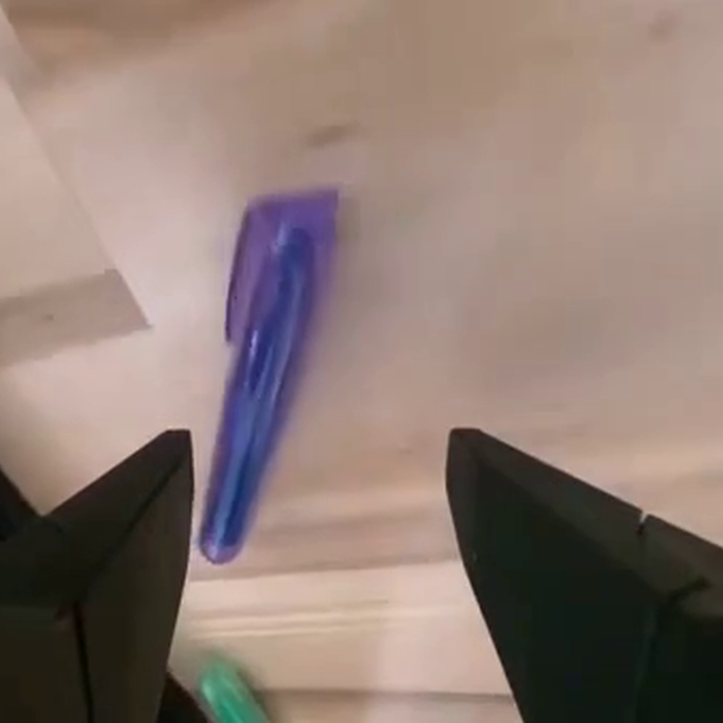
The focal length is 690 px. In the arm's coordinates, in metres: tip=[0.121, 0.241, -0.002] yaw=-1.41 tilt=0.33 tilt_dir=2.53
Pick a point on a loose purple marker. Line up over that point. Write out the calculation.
Loose purple marker: at (265, 365)
Going straight down, the gripper lands at: (341, 404)
Gap right in the picture ≈ -0.012 m
Gap up in the picture ≈ 0.011 m
Picture right, in the arm's axes = (cos(yaw), sin(yaw)) = (cos(-1.41), sin(-1.41)) = (0.160, -0.987)
Picture up, in the arm's axes = (-sin(yaw), cos(yaw)) = (0.987, 0.160)
Move = gap right * picture right + gap up * picture up = -0.012 * (0.160, -0.987) + 0.011 * (0.987, 0.160) = (0.009, 0.014) m
Goal = tip + move = (0.121, 0.241) + (0.009, 0.014) = (0.130, 0.255) m
Length of the move = sqrt(0.009^2 + 0.014^2) = 0.017 m
Lined up to begin with (within 0.02 m)? 0.017 < 0.02, so yes
